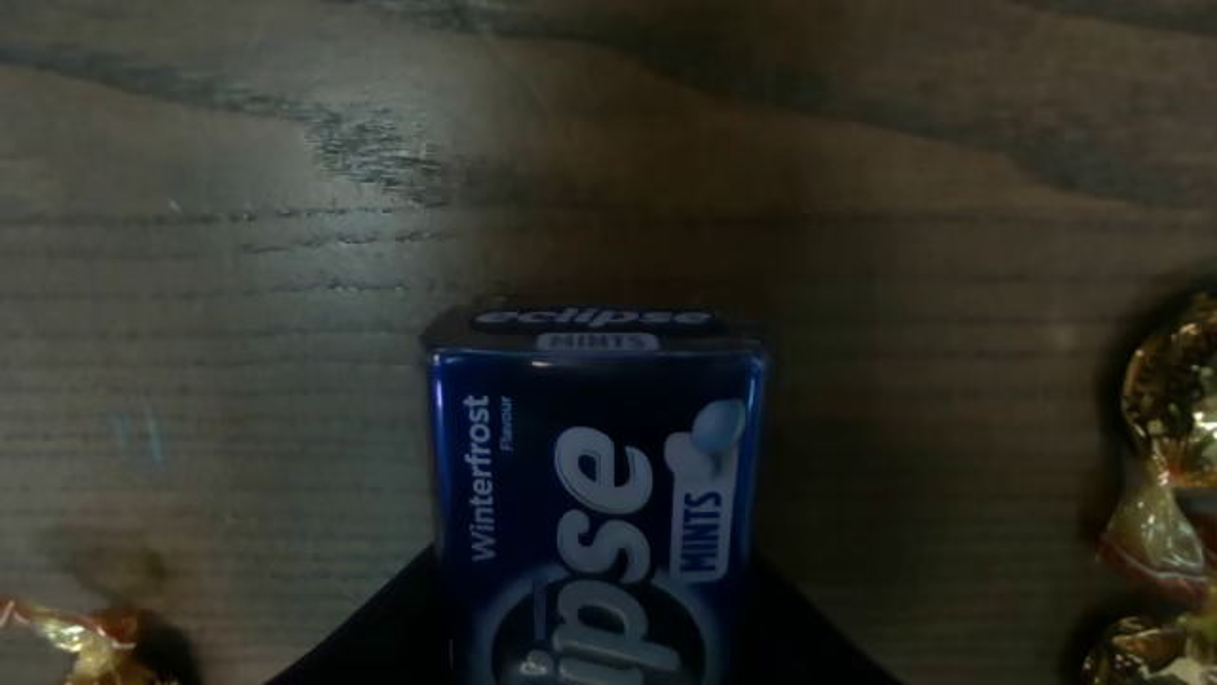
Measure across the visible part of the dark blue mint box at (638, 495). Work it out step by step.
True span ≈ 3.6 cm
Endpoints: (438, 495), (753, 495)
Span in pixels = 753 − 438 = 315 px
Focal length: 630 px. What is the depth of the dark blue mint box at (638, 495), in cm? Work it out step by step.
Depth = focal length × true span ÷ span in pixels = 630 × 3.6 ÷ 315 = 7.2 cm
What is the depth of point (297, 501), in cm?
9.7
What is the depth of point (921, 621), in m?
0.104
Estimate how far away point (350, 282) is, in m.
0.088
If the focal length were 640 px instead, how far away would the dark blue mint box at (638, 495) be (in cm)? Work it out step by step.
Depth = focal length × true span ÷ span in pixels = 640 × 3.6 ÷ 315 = 7.3 cm
